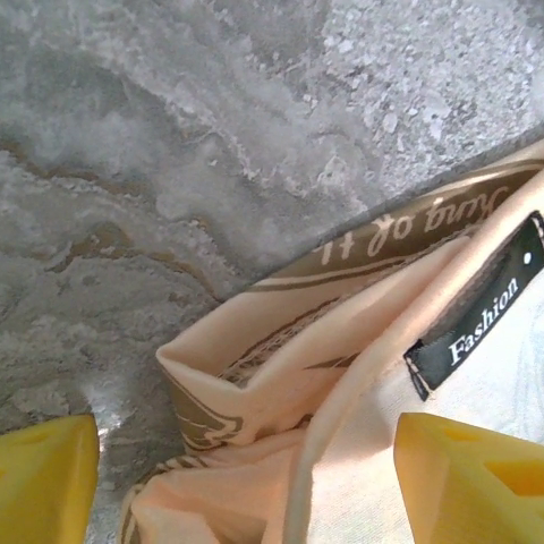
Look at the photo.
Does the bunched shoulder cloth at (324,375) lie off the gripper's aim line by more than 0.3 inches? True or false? true
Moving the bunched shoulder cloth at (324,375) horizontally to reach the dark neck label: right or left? right
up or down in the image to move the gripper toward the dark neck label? up
